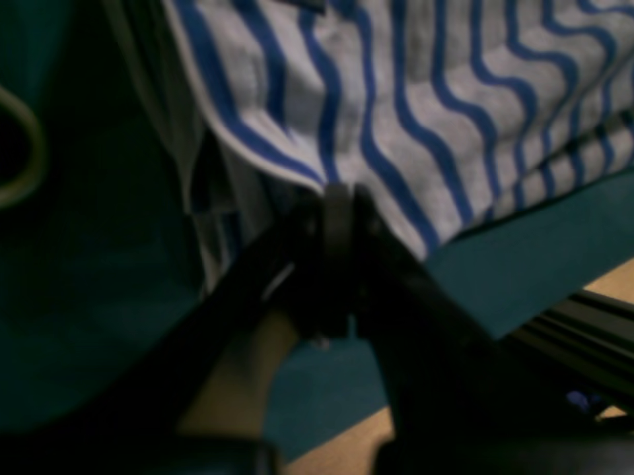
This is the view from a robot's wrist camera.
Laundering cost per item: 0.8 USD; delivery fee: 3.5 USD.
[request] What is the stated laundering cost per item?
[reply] 0.8 USD
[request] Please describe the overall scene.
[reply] A piece of white fabric with blue stripes lies in folds on a dark teal surface, next to some greyish fabric. A dark, blurry gripper reaches in from the bottom of the view, and a curved olive-coloured object is partly visible at the left edge. Part of a light brown surface and some dark items can be seen at the lower right.
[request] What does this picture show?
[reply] The picture shows a close view of a dark gripper at a crumpled white cloth with blue stripes, which rests on a dark teal surface.
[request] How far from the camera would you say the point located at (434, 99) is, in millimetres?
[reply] The depth of the point located at (434, 99) is 153 millimetres.
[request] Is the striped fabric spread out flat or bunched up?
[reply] The striped fabric is bunched up, with visible folds.
